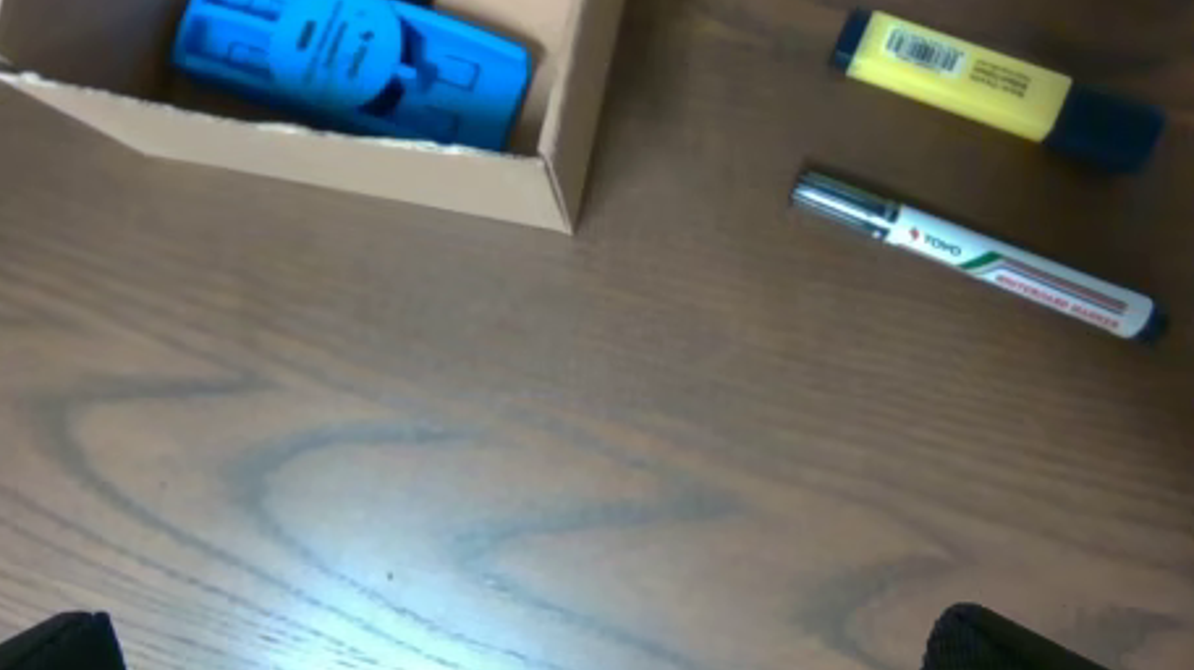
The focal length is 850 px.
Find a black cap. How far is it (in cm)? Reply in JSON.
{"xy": [1106, 132], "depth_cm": 30.1}
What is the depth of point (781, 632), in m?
0.321
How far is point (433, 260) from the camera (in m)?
0.349
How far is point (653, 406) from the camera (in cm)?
33.3
